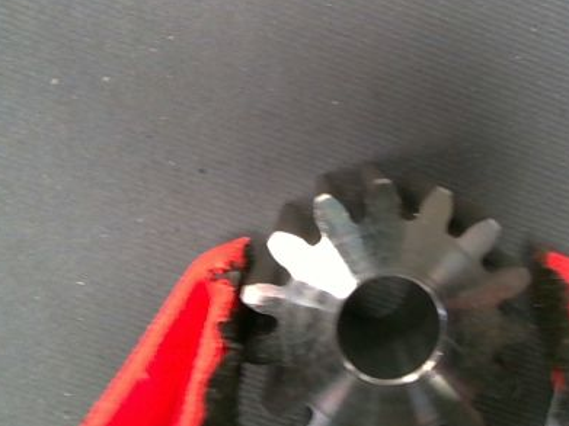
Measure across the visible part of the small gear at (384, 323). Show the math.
Actual size ~ 3.1 cm
Opposite edges: (279, 281), (491, 366)
Size in pixels = sqrt((491 - 279)**2 + (366 - 281)**2) = 228 px
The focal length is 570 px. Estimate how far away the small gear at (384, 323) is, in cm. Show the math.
Distance from the camera = focal length * actual size / size in pixels = 570 * 3.1 / 228 = 7.8 cm
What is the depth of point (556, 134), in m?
0.10
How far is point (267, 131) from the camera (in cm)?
10.2
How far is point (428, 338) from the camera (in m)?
0.08
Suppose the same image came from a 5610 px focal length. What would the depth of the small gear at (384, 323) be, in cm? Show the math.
Distance from the camera = focal length * actual size / size in pixels = 5610 * 3.1 / 228 = 76.3 cm
